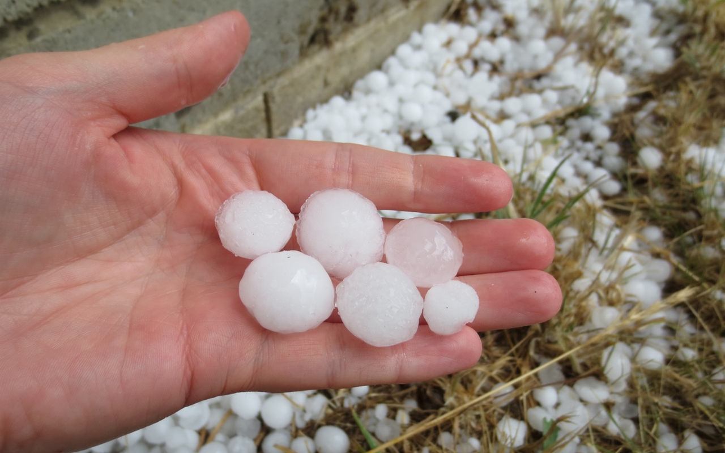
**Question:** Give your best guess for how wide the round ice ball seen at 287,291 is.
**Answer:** Roughly 1.0 inches

